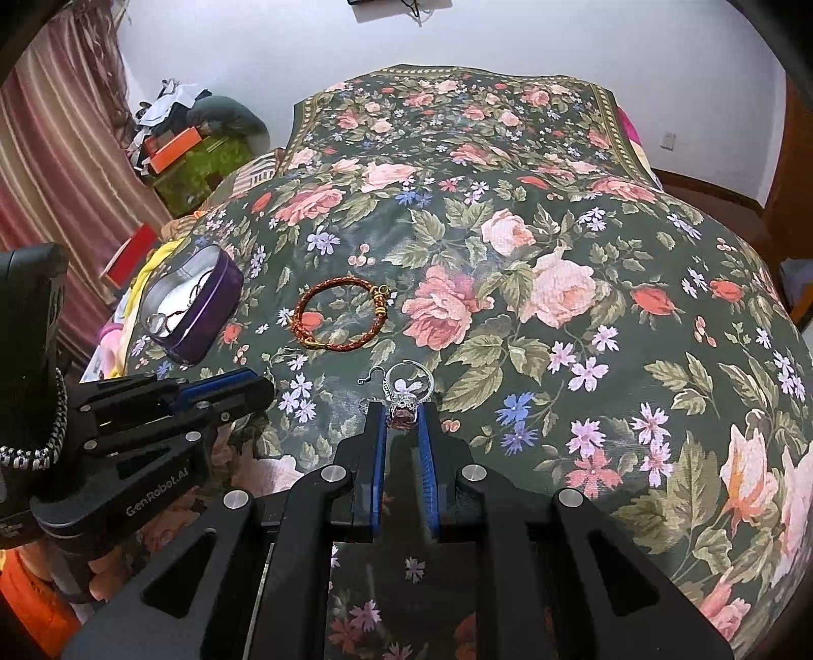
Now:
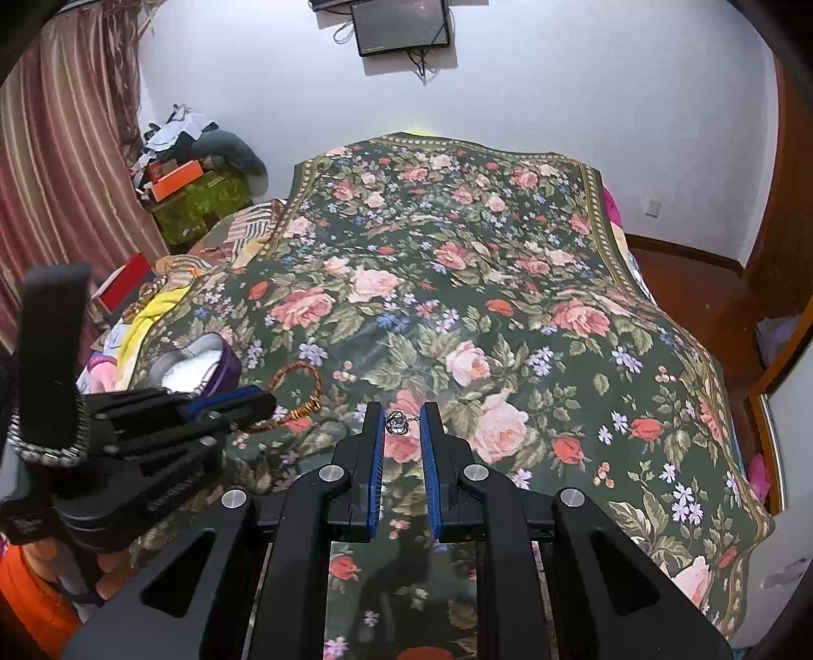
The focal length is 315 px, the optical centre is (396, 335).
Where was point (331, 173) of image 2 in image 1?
[333, 106]
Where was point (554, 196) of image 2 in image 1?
[568, 112]
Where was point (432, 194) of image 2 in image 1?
[441, 113]
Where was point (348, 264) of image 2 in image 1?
[358, 163]
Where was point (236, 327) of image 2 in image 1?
[238, 242]
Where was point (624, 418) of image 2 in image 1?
[700, 276]
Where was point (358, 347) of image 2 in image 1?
[376, 226]
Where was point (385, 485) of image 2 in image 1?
[421, 380]
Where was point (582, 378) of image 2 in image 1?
[644, 234]
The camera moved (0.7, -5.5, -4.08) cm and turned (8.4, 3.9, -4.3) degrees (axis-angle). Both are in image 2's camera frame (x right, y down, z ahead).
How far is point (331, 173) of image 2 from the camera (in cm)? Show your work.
Same point in image 1: (333, 106)
Lens distortion: too large to triangulate
Estimated depth ≈ 63.9 cm
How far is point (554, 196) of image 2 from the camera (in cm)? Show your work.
Same point in image 1: (568, 112)
Lens distortion: too large to triangulate
Estimated depth ≈ 58.1 cm
